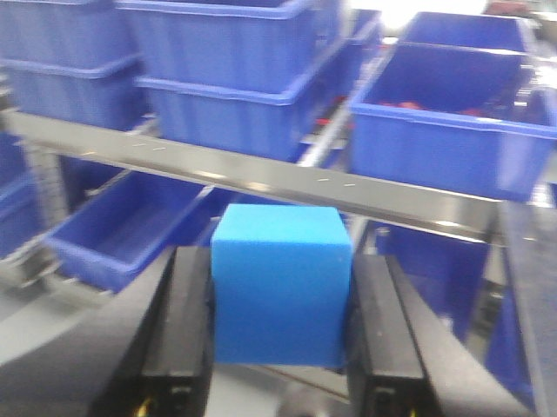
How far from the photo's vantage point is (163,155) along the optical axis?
3.464ft

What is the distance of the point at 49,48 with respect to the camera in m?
0.996

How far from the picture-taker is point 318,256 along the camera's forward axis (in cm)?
10.1

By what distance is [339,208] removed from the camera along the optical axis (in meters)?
0.898

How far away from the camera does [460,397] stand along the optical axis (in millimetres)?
66

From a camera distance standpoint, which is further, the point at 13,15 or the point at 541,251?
the point at 13,15

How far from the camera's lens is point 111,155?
1.135 meters

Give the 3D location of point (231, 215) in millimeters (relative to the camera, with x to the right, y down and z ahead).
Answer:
(-10, 8, 119)

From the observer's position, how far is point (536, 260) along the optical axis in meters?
0.653

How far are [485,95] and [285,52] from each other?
637 mm

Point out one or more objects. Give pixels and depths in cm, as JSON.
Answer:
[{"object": "light blue block", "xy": [280, 281], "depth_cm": 10.3}, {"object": "shelf rail", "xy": [262, 178], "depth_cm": 97.0}]

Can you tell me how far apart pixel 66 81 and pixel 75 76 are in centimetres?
4.8

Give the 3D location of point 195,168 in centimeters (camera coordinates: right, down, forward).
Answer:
(-17.4, -4.6, 104.1)

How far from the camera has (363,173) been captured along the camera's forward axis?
33.85 inches

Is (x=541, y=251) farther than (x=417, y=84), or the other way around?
(x=417, y=84)

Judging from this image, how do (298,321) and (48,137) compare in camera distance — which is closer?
(298,321)

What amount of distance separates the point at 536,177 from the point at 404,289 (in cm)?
78.4

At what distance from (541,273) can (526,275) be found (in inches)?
0.98
